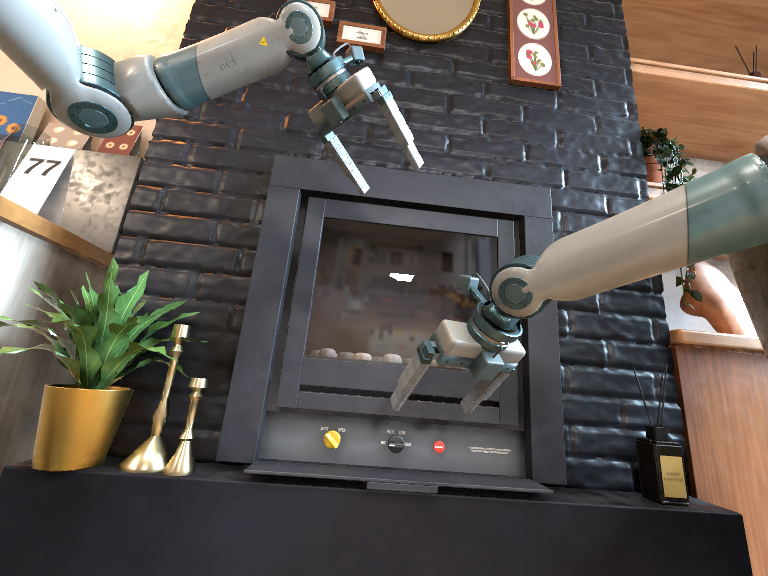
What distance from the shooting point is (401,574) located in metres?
0.550

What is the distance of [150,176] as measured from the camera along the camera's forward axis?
79.2 cm

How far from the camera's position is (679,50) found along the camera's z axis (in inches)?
54.96

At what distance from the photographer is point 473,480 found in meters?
0.614

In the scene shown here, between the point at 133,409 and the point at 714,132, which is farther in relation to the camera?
the point at 714,132

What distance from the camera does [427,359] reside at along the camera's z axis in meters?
0.477

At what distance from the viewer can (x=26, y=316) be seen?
2.553ft

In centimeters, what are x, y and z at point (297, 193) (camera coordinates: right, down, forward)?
(-19.7, -21.5, 78.0)

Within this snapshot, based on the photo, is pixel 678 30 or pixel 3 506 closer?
pixel 3 506

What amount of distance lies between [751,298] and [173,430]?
1.186m

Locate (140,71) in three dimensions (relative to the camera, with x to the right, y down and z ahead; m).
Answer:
(-0.361, -0.321, 0.508)

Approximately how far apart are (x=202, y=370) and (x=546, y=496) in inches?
27.52

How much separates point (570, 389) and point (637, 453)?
165mm

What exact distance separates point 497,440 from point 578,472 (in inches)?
6.76

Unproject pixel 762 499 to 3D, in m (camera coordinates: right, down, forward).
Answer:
(0.792, 0.443, 0.718)

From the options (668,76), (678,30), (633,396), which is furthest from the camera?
(678,30)

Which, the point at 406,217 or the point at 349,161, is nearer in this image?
the point at 349,161

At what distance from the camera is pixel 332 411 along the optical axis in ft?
2.278

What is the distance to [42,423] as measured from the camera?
0.544 meters

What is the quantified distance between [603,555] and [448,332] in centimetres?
50.1

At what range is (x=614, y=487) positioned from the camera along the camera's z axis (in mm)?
704

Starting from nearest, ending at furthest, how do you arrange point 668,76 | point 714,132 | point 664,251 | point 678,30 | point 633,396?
point 664,251 < point 633,396 < point 668,76 < point 714,132 < point 678,30

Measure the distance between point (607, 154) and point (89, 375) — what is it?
4.170ft
